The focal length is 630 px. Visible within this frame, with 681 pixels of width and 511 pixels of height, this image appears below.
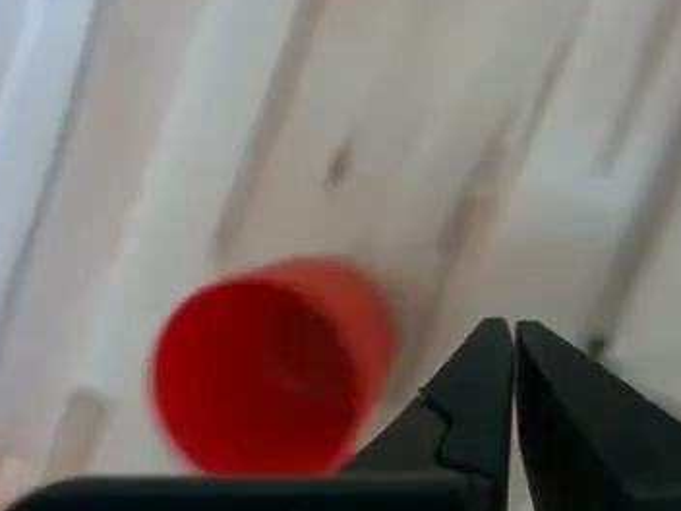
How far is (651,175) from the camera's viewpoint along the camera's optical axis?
0.937 feet

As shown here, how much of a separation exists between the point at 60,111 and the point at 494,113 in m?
0.225

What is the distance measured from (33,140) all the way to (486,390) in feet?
1.125

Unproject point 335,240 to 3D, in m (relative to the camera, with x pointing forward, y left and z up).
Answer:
(0.327, 0.001, 0.008)

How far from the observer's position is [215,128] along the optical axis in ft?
1.101

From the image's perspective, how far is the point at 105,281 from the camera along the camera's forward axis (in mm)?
359

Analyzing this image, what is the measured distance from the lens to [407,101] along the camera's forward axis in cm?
31.1

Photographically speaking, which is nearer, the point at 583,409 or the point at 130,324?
the point at 583,409

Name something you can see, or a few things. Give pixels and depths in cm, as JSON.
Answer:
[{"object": "mug", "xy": [269, 364], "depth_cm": 33.2}]

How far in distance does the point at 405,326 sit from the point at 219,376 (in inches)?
3.64

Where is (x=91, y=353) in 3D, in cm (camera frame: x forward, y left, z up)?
(36.6, 13.0, -5.2)

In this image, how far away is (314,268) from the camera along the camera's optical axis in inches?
11.49

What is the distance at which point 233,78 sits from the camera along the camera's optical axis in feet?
1.083

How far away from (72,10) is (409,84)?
17.8cm

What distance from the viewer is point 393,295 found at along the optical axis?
0.323 m

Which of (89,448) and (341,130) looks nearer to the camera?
(341,130)

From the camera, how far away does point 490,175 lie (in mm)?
305

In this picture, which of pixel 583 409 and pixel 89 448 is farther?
pixel 89 448
